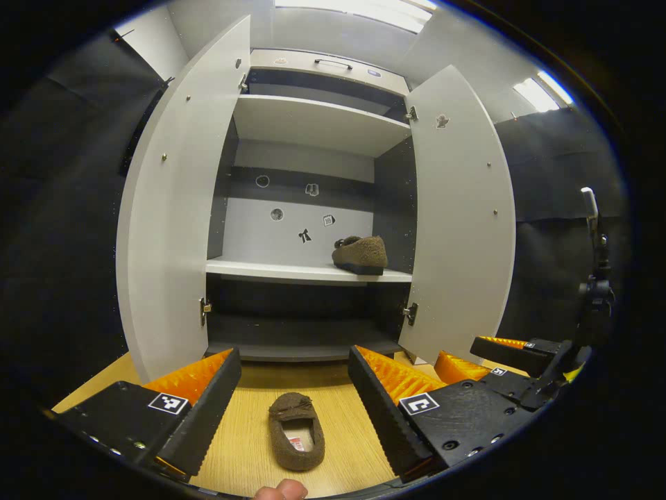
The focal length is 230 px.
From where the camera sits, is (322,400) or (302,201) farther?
(302,201)

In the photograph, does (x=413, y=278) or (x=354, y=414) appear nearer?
(x=354, y=414)

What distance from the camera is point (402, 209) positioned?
0.539m

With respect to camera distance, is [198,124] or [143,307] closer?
[143,307]

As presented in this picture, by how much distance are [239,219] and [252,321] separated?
32.7 centimetres

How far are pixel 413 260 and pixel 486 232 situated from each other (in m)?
0.211

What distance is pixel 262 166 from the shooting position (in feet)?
1.943

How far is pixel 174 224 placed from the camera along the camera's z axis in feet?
0.673

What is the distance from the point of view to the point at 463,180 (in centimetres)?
33.8

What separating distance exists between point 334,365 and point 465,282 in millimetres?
378

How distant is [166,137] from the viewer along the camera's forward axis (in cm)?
13.6

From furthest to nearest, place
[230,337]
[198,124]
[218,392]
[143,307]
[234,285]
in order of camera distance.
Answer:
[234,285] → [230,337] → [198,124] → [143,307] → [218,392]

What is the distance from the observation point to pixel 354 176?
668 millimetres

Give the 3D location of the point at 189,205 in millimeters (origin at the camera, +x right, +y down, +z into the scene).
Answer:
(-188, -69, 244)

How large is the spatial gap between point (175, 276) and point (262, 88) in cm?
57.3

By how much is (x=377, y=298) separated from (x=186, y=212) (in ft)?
1.724

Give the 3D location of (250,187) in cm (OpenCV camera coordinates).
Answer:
(-23.3, -20.8, 59.0)

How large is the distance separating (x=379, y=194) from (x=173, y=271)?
58.4cm

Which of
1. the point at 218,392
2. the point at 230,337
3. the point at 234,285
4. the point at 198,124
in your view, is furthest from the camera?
the point at 234,285

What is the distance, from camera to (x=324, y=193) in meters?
0.646

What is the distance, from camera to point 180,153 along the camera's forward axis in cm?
18.0

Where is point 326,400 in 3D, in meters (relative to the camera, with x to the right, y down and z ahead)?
(0.002, 0.351, 0.362)

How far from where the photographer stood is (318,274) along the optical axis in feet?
1.307
